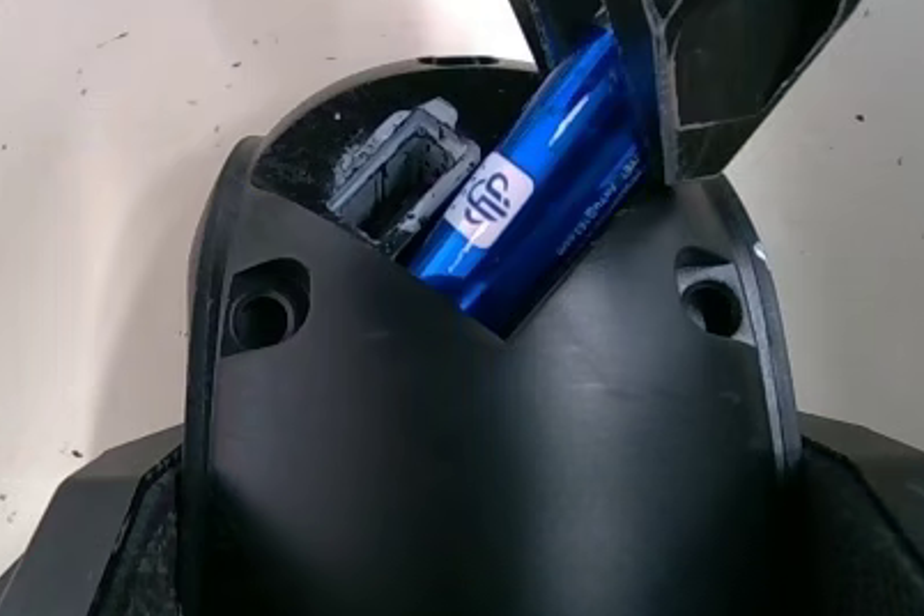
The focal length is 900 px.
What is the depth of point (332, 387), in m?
0.082
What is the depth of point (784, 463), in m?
0.083
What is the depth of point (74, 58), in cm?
12.6
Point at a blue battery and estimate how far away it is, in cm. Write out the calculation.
Location: (539, 198)
Endpoints: (501, 144), (602, 224)
Apparent size = sqrt((602 - 501)^2 + (224 - 144)^2) = 129 px
Physical size: about 1.3 cm
Distance from the camera = focal length * physical size / apparent size = 900 * 1.3 / 129 = 9.1 cm
